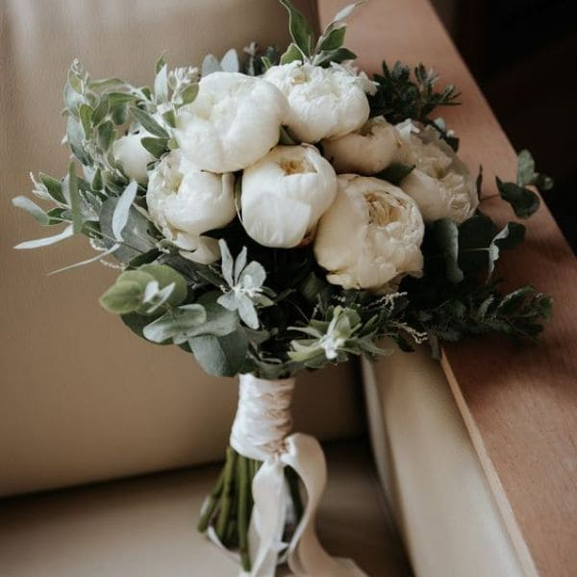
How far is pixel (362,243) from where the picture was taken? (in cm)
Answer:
84.1 centimeters
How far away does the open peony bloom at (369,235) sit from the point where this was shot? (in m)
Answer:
0.846 meters
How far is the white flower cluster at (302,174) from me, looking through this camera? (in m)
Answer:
0.818 meters
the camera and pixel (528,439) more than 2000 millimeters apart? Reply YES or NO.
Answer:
NO
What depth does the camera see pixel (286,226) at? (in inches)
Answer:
32.5 inches
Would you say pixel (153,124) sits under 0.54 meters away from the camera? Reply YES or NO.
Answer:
NO
